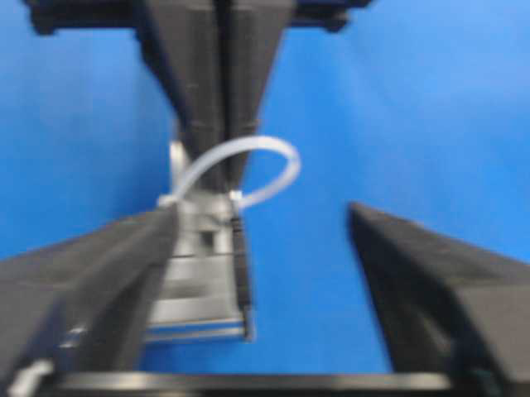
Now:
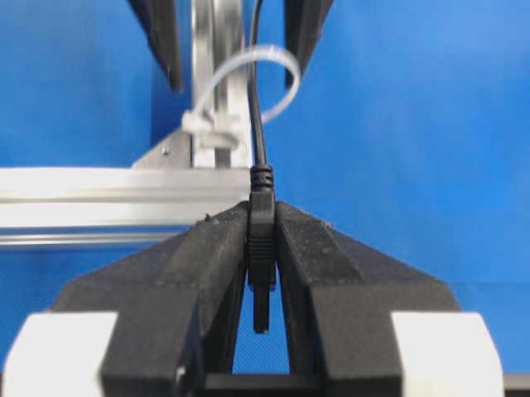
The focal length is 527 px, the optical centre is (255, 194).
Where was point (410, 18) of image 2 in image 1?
[418, 63]
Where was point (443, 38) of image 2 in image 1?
[456, 84]
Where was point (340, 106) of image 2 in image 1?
[343, 167]
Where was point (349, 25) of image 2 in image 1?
[350, 74]
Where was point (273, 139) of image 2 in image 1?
[268, 210]
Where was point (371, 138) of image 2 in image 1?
[379, 204]
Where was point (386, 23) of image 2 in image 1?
[392, 70]
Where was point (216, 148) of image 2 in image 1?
[201, 231]
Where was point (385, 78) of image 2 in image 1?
[393, 133]
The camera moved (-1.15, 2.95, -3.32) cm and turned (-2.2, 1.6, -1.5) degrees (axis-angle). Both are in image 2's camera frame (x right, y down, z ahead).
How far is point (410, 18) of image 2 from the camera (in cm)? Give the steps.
In image 1: (418, 63)
Lens distortion: small
Without the rotation = (418, 63) rotated by (2.2, -1.6, 1.5) degrees = (407, 47)
Disparity in y = 47 - 18 = 29 px
Pixels from centre = 47 - 194 = -147 px
Depth = (focal length * move down - pixels from centre * move ahead) / disparity = (527 * 2.95 - (-147) * (-3.32)) / 29 = (1554.65 - 488.04) / 29 = 1066.61 / 29 = 36.8 cm
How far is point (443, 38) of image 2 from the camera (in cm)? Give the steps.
In image 1: (456, 84)
Lens distortion: small
Without the rotation = (456, 84) rotated by (2.2, -1.6, 1.5) degrees = (444, 69)
Disparity in y = 69 - 38 = 31 px
Pixels from centre = 69 - 194 = -125 px
Depth = (focal length * move down - pixels from centre * move ahead) / disparity = (527 * 2.95 - (-125) * (-3.32)) / 31 = (1554.65 - 415) / 31 = 1139.65 / 31 = 36.8 cm
